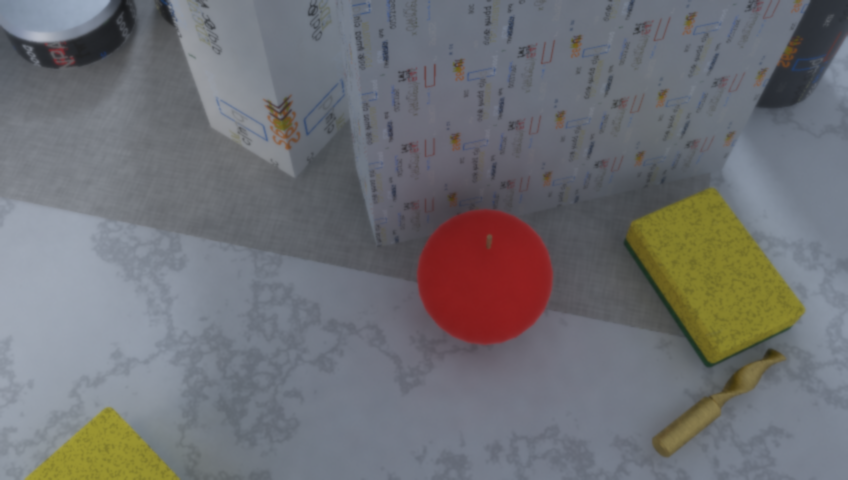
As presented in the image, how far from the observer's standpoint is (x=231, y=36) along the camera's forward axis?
452 millimetres

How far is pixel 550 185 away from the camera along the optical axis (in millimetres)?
508

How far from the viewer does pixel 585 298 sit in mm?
504

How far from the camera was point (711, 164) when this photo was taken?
536 millimetres

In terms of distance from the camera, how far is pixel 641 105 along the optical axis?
460mm

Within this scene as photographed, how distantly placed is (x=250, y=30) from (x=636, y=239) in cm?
23.9

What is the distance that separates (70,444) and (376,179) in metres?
0.199

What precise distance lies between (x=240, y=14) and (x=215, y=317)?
171 millimetres

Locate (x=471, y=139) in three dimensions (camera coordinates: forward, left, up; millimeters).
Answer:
(448, -24, 51)

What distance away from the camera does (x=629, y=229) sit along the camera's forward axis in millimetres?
505

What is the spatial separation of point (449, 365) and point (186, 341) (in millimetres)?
147

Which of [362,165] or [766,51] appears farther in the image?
[362,165]

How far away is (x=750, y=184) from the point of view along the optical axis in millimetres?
542

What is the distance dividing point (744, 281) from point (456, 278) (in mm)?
163

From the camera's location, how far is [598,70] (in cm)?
42.4

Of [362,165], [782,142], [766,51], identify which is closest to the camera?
[766,51]

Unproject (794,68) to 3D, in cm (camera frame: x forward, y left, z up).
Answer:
(52.9, -22.1, 10.2)

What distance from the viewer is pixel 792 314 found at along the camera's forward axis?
47.2 centimetres

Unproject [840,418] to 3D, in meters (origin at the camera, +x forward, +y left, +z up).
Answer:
(0.470, -0.221, -0.095)

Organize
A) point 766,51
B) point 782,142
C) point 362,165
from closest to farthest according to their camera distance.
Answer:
point 766,51 < point 362,165 < point 782,142

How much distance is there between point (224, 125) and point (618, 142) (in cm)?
23.8

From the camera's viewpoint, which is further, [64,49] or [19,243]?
[64,49]
